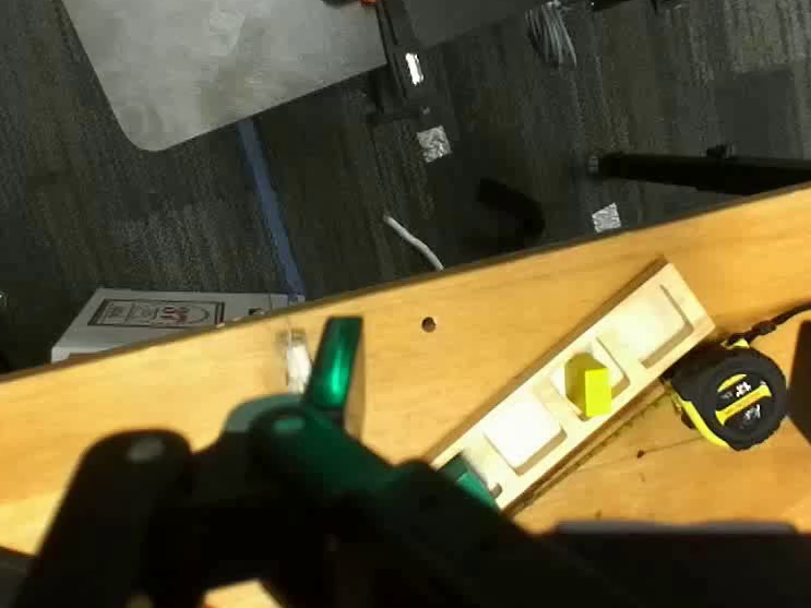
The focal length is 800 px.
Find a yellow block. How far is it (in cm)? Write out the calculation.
Pixel: (589, 388)
Opposite edges: (579, 354), (597, 416)
Span in pixels = √((597 - 579)² + (416 - 354)²) = 65 px
Real span ≈ 3.8 cm
Distance = focal length · real span / span in pixels = 800 · 3.8 / 65 = 46.8 cm
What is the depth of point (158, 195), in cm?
125.9
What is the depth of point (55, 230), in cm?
123.6
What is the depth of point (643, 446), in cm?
51.1
